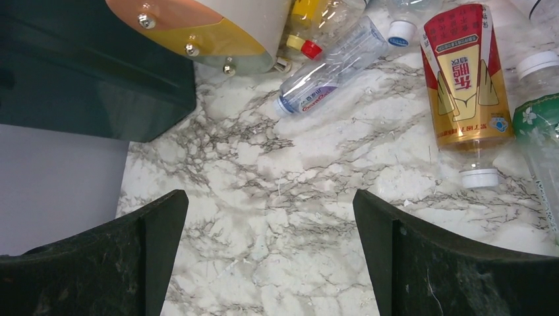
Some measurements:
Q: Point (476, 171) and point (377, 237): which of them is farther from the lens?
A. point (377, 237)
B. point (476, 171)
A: B
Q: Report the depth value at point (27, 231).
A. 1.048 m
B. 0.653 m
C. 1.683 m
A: B
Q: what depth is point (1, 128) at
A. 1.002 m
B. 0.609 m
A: B
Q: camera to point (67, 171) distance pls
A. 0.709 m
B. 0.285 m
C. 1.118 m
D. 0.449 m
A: A
